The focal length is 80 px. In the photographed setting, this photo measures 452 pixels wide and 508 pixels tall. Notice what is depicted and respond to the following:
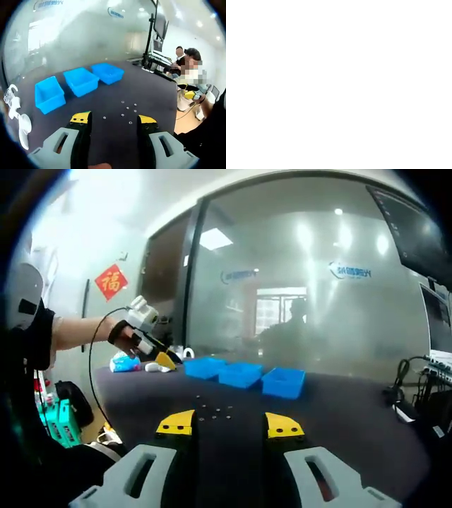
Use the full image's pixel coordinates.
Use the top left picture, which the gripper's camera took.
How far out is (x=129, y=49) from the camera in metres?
0.984

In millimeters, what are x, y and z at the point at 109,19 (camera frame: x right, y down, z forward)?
(-48, -580, 528)

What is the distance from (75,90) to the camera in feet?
0.809

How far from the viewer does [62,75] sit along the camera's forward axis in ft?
1.291

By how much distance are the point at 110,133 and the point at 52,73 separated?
1.763 ft

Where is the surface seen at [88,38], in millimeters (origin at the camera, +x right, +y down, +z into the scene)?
(-209, -339, 501)

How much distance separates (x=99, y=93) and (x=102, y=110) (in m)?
0.090

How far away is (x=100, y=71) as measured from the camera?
0.378m

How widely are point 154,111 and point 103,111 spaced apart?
200 millimetres

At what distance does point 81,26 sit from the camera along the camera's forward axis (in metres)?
0.399

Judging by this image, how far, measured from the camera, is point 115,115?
225mm

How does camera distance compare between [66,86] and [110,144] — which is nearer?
[110,144]

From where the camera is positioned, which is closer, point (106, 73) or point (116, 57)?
point (106, 73)

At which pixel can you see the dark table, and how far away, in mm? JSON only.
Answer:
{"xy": [148, 88], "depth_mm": 390}

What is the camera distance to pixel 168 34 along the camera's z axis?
217.3cm

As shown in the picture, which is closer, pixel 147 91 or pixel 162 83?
pixel 147 91

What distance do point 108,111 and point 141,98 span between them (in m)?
0.165

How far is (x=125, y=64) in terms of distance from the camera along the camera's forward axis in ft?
2.292
